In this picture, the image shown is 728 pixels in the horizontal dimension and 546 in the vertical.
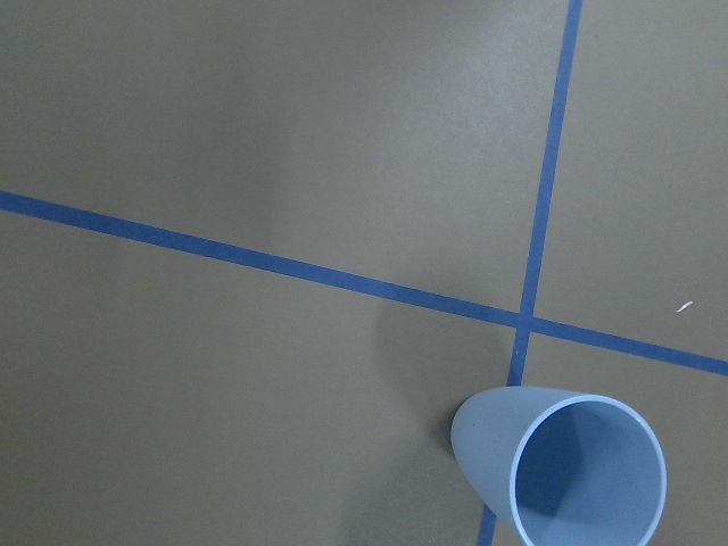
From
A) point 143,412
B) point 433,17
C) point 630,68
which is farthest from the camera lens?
point 630,68

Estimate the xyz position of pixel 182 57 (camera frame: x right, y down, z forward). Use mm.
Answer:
(-107, -129, 312)

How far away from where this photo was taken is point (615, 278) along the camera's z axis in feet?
1.191

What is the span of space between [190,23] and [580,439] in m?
0.330

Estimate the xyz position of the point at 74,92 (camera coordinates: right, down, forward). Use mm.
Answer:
(-164, -104, 298)

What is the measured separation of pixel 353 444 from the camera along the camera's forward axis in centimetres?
31.9

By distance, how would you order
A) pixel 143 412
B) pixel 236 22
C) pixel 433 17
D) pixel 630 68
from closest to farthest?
pixel 143 412 → pixel 236 22 → pixel 433 17 → pixel 630 68

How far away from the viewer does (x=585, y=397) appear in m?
0.237

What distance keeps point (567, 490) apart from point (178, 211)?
0.889 ft

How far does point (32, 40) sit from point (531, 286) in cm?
33.2

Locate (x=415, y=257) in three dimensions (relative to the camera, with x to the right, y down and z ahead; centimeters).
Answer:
(3.2, -1.2, 33.4)

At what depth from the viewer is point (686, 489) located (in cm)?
36.5

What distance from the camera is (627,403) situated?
35.9cm

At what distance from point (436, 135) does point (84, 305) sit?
233mm

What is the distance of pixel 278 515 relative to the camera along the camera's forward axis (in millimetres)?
307

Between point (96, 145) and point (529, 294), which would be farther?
point (529, 294)

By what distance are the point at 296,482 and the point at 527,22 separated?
13.19 inches

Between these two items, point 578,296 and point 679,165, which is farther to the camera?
point 679,165

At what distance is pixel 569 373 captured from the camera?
351mm

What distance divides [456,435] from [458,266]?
0.104 m

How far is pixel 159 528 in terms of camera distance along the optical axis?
0.963ft

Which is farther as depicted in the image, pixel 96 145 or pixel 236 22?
pixel 236 22

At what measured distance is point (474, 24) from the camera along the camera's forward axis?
0.353 metres
